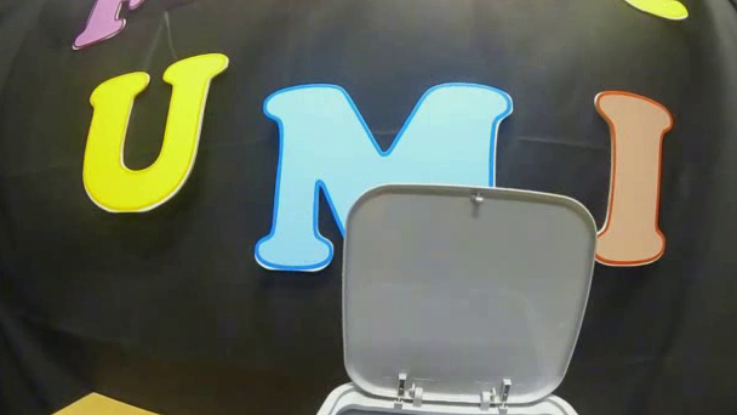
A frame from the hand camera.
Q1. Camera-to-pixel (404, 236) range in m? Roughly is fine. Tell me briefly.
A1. Pixel (404, 236) sits 0.27 meters from the camera.

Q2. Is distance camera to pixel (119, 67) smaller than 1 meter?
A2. yes

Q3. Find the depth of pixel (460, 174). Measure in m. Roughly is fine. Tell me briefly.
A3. Relative to the camera, pixel (460, 174) sits at a depth of 0.46 meters.

